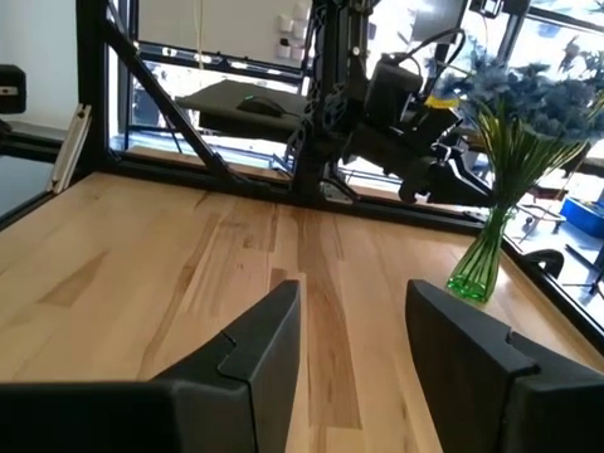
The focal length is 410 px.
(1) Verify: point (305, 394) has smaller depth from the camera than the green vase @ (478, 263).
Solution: Yes
